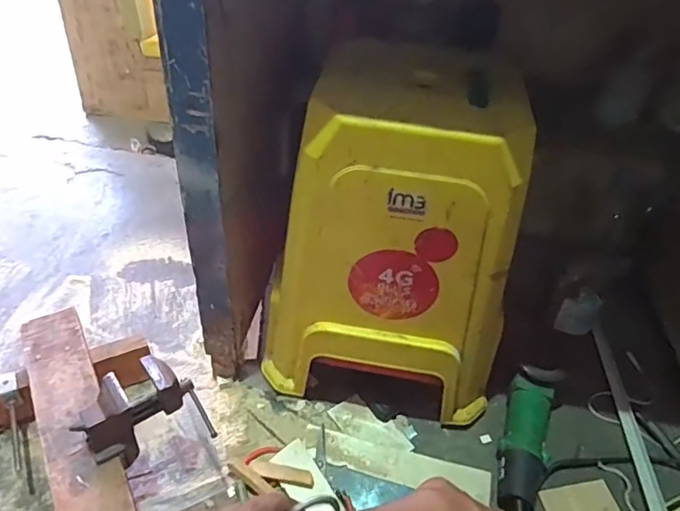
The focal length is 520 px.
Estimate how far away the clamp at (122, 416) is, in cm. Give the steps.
Opposite edges: (71, 431), (188, 378)
True size ≈ 16.4 cm
Size in the image = √((188 - 71)² + (431 - 378)²) = 128 px
Distance = focal length × true size / size in the image = 520 × 16.4 / 128 = 66.6 cm
